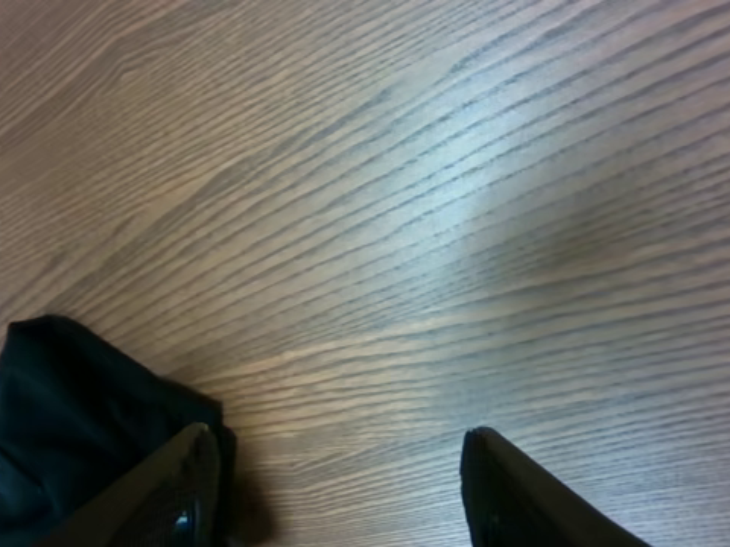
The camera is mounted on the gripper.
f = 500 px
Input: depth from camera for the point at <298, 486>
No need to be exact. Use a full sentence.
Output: The distance from the camera to the point at <298, 486> is 0.33 m.
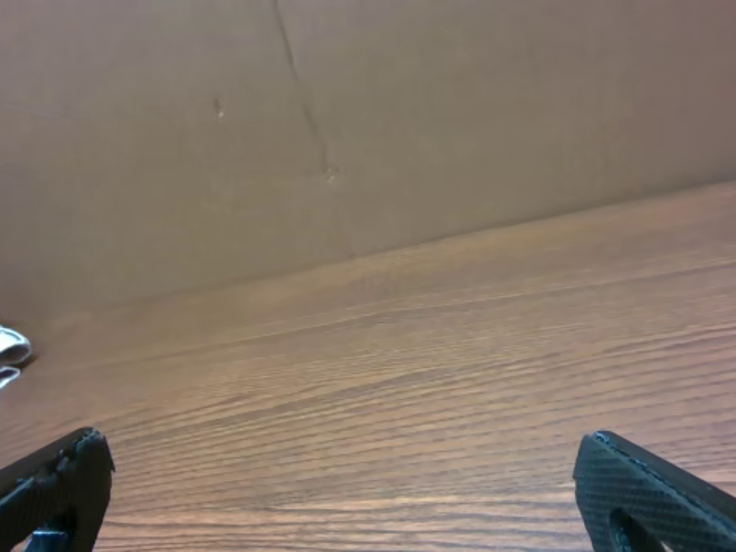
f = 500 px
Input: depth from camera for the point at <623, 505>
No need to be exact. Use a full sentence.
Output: The distance from the camera to the point at <623, 505> is 0.08 m.
